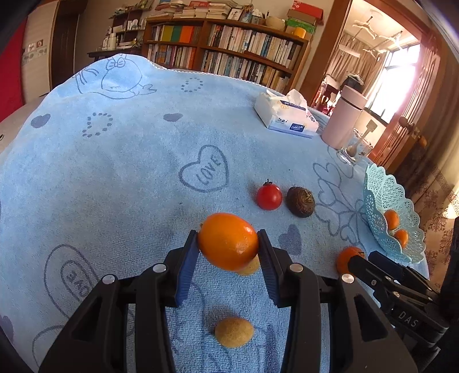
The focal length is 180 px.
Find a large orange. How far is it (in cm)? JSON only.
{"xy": [227, 240], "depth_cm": 10.1}
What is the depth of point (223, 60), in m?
1.152
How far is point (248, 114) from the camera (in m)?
0.341
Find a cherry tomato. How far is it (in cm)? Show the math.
Position in the image: (268, 194)
Edge pixels: (259, 187), (278, 206)
Apparent size = √((278 - 259)² + (206 - 187)²) = 27 px
Physical size ≈ 2.9 cm
Distance = focal length × physical size / apparent size = 180 × 2.9 / 27 = 19.3 cm
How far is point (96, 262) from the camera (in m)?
0.107
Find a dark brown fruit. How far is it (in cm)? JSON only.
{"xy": [300, 198], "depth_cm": 19.4}
